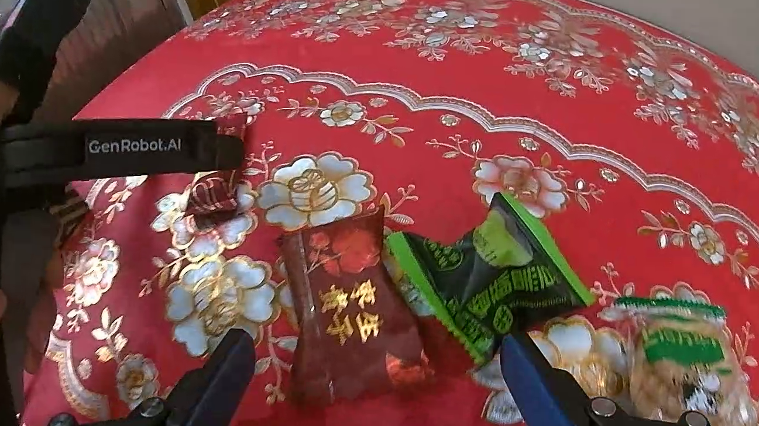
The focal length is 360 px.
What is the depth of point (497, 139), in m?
0.19
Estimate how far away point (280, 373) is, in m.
0.13
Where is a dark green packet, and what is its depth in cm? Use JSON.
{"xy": [502, 279], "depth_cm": 12.0}
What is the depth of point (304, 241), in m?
0.14
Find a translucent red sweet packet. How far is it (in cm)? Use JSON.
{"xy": [359, 342], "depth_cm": 12.6}
